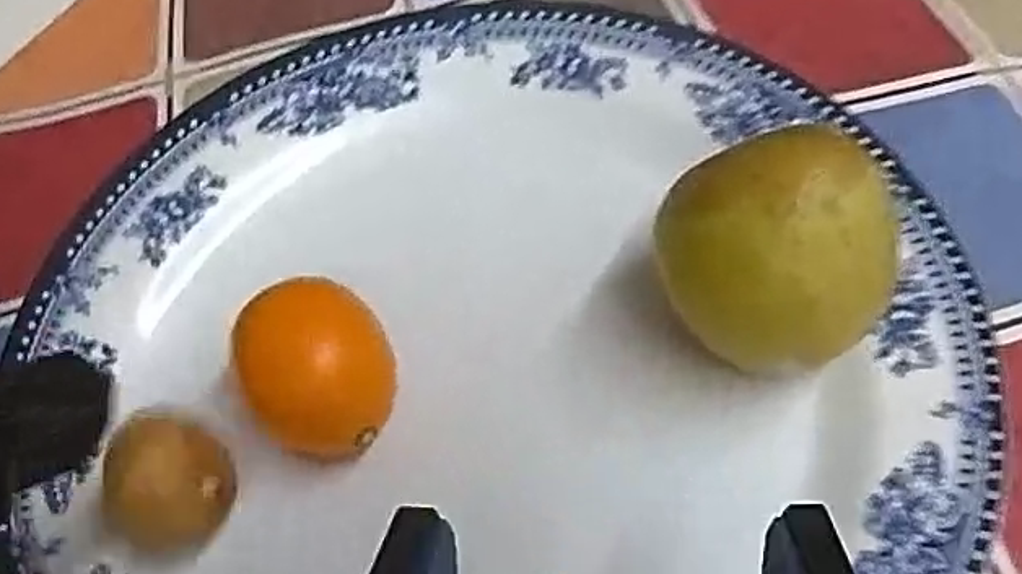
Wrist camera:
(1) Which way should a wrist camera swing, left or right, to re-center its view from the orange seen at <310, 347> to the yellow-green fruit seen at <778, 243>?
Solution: Right
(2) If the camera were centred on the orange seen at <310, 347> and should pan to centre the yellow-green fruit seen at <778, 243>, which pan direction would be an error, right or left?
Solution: Left
